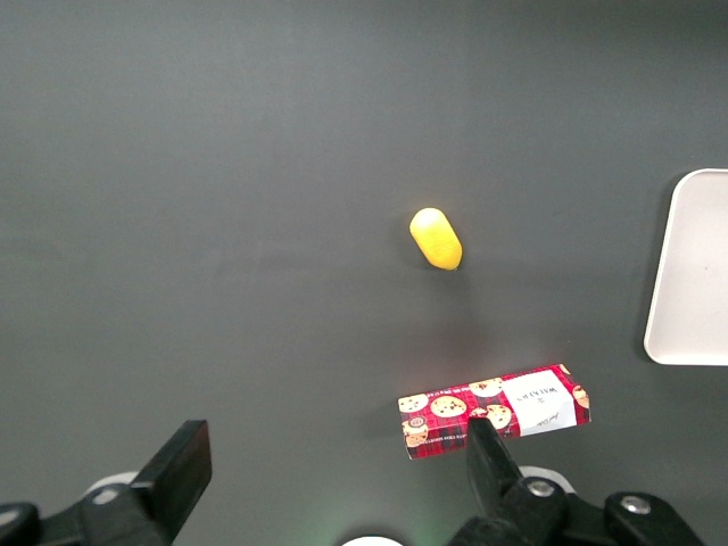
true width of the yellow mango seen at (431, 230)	4.4 cm
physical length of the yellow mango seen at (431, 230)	8.4 cm
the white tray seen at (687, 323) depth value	59.8 cm
